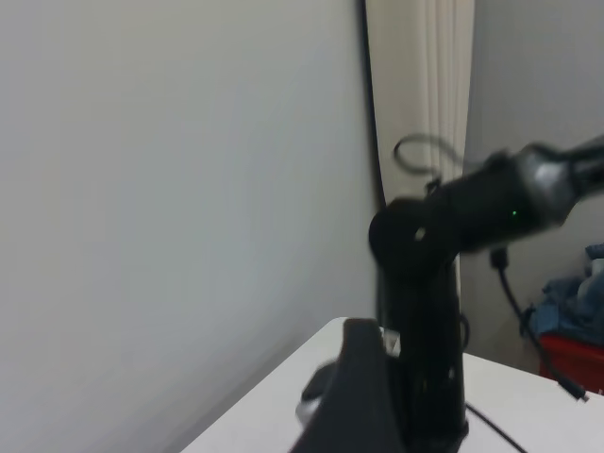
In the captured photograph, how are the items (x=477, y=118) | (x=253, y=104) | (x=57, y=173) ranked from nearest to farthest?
1. (x=57, y=173)
2. (x=253, y=104)
3. (x=477, y=118)

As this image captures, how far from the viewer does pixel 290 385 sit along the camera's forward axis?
105.7cm

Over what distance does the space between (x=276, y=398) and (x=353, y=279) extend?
17.79 inches

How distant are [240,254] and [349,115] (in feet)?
1.408

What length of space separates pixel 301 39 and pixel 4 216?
0.618 meters

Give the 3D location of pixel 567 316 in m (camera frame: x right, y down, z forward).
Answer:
(0.692, 0.220, 1.559)

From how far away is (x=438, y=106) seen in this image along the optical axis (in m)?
1.261

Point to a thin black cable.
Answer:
(499, 429)

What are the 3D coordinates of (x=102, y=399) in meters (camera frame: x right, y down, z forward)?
(-0.280, 0.226, 0.795)

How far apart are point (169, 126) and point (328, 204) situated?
0.491 meters

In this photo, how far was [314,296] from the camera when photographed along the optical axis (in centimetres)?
125.9

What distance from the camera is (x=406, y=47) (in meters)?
1.199

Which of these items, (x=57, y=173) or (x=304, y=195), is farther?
(x=304, y=195)

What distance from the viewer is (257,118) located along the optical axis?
3.236 ft

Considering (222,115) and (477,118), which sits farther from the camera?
(477,118)

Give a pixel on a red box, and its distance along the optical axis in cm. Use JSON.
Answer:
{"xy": [570, 364], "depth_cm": 155.8}

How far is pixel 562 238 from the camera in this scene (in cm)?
154.5

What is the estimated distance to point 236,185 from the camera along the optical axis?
0.970 metres

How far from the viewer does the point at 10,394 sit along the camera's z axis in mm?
688
